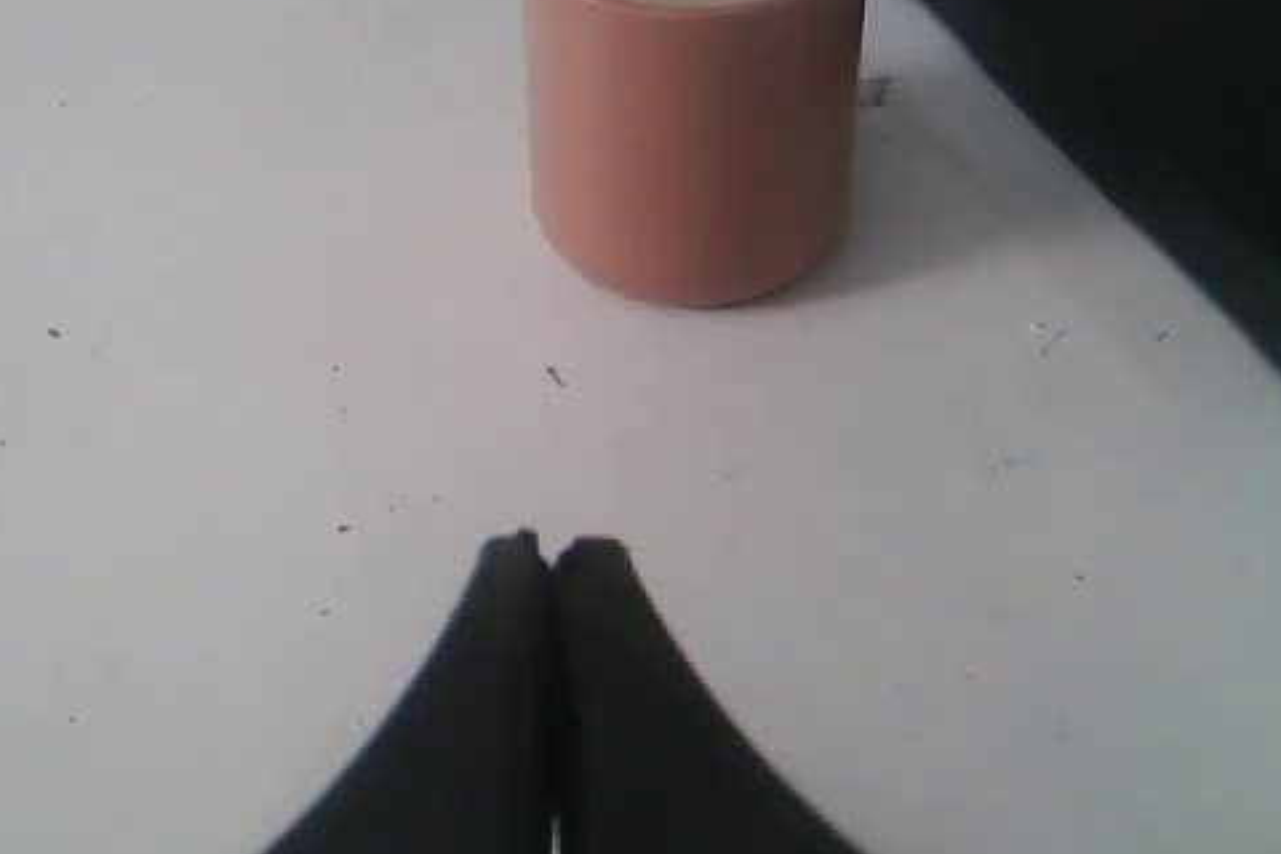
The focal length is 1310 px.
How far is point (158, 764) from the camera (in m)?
0.24
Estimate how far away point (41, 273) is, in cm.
35.3
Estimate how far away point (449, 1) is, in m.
0.45
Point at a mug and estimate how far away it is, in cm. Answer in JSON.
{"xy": [697, 70], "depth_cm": 28.2}
